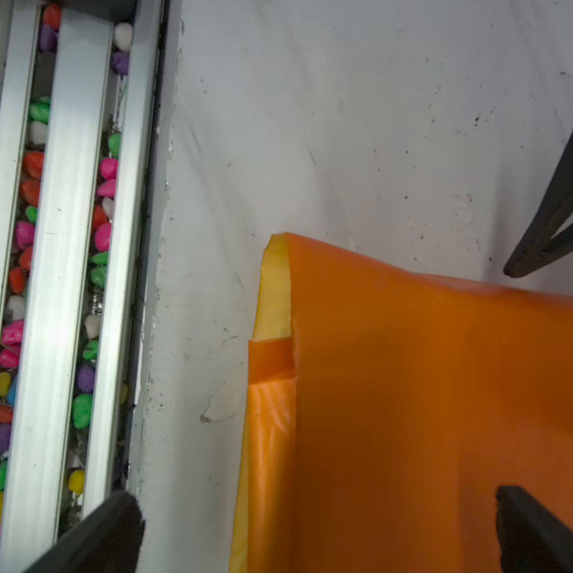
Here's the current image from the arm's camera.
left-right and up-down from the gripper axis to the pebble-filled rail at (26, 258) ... Left 12.8 cm, up 2.7 cm
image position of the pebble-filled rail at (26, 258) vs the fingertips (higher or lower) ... Higher
